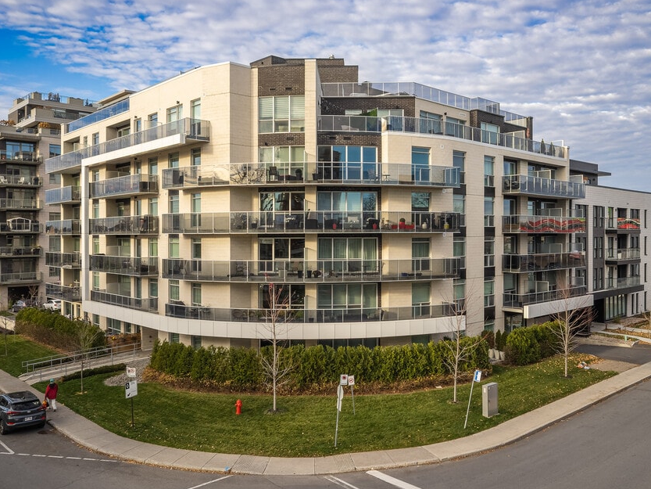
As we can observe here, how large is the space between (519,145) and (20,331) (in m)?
40.6

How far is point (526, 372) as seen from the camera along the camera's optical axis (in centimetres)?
2588

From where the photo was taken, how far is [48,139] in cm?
5214

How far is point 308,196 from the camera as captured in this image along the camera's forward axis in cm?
2540

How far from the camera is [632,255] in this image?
45062 millimetres

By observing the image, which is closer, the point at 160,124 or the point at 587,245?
the point at 160,124

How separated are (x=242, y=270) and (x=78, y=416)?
388 inches

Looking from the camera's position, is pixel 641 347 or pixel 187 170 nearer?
pixel 187 170

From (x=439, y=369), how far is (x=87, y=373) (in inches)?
746

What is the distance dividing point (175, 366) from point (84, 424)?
5845 mm

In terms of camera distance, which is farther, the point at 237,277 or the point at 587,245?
the point at 587,245

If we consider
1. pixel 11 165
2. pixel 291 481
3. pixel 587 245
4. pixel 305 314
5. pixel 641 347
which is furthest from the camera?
pixel 11 165

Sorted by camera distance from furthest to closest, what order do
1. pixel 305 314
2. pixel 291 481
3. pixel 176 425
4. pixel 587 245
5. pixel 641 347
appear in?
pixel 587 245 > pixel 641 347 > pixel 305 314 > pixel 176 425 > pixel 291 481

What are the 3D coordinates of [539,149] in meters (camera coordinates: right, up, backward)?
(15.53, 6.94, -34.87)

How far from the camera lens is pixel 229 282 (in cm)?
2494

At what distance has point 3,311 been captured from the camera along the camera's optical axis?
47491 mm

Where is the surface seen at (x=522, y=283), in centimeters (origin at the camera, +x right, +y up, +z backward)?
(1358, -268, -3325)

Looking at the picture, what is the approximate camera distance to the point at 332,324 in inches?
966

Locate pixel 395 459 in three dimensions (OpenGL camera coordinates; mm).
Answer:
(2238, -6853, -15331)

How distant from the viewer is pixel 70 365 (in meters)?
28.6

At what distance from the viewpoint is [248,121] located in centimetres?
2605

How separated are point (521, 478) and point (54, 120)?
58629 millimetres

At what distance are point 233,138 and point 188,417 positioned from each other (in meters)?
14.1
